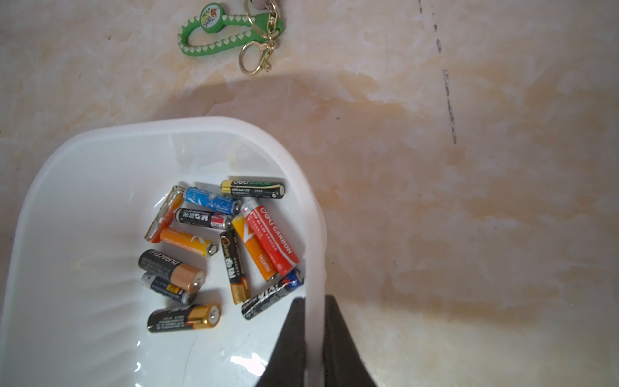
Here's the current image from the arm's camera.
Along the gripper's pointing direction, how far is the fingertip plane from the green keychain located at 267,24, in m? 0.127 m
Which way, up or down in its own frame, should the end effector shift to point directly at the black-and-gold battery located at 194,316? down
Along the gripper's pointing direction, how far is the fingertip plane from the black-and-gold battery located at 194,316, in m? 0.028 m
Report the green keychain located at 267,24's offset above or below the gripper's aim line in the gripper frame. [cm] up 11.8 cm
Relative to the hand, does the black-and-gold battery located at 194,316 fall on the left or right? left
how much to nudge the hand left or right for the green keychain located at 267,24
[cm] left 3.3 cm
